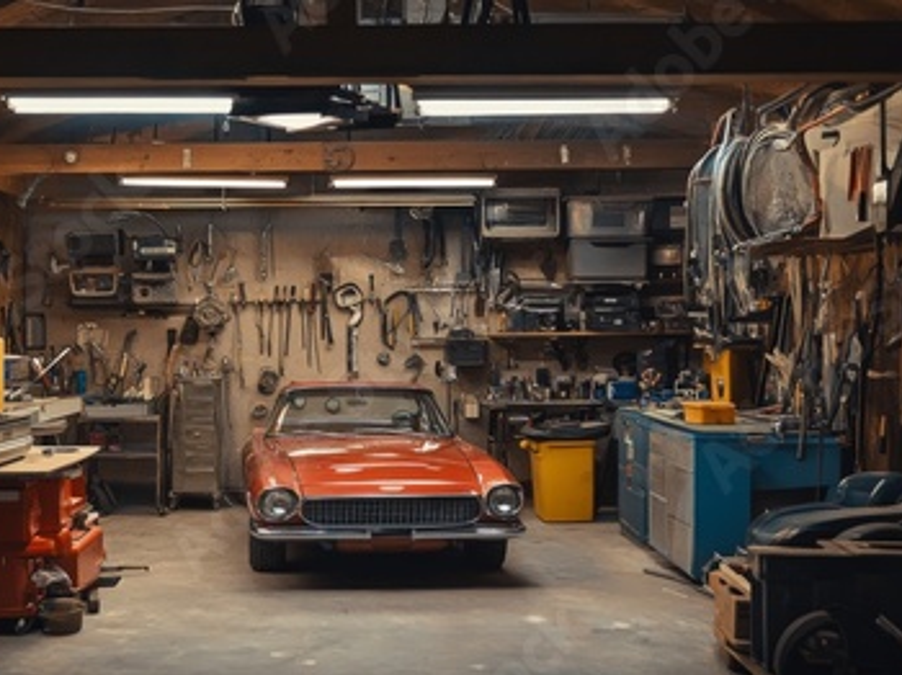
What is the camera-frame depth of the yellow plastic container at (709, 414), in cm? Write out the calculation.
Edges: (681, 412), (736, 412)
Physical span parallel to the image plane ~ 32.4 cm
Apparent span = 736 - 681 = 55 px
Focal length ~ 1100 px
Depth = focal length * physical span / apparent span = 1100 * 32.4 / 55 = 648.0 cm
